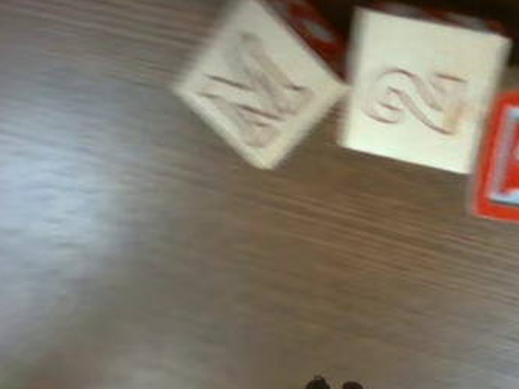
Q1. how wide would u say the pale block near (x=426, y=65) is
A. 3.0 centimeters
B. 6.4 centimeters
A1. A.

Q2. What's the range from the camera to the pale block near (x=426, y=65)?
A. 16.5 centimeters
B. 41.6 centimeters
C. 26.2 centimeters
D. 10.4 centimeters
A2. D.

